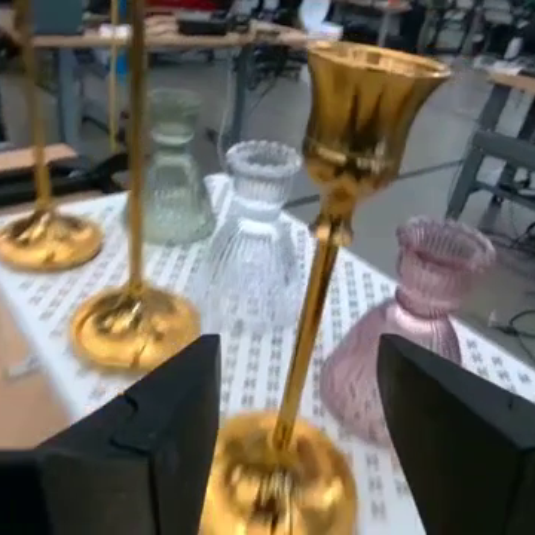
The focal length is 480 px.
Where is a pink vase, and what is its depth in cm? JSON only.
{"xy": [448, 253], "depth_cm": 19.5}
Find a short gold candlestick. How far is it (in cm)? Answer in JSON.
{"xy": [283, 491], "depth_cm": 17.6}
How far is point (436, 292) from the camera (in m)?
0.193
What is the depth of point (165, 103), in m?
0.317
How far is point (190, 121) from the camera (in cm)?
32.0
